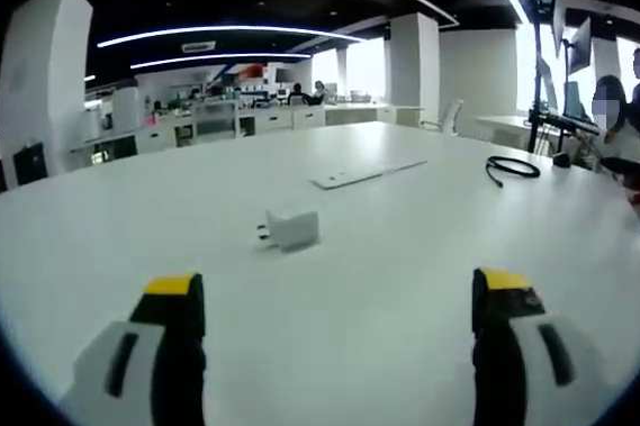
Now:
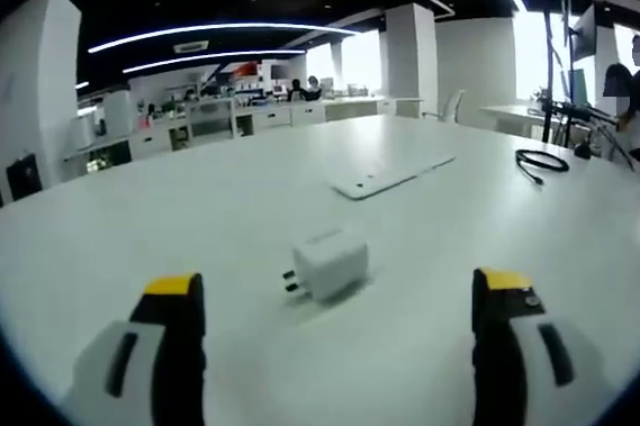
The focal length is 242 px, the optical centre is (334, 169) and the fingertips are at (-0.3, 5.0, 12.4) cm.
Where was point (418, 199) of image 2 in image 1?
[389, 196]
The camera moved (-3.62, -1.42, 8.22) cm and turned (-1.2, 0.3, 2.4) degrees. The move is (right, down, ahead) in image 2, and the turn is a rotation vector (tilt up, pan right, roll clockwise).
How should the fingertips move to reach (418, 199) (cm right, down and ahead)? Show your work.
Same point in image 1: (389, 196)
Lens distortion: too large to triangulate
Depth: about 30.0 cm
Right of the camera: about 11.1 cm
Down from the camera: about 3.9 cm
From the fingertips = (right, down, depth) - fingertips = (11.1, 3.9, 30.0) - (-0.3, 5.0, 12.4) = (11.4, -1.1, 17.6) cm
Between the fingers? no
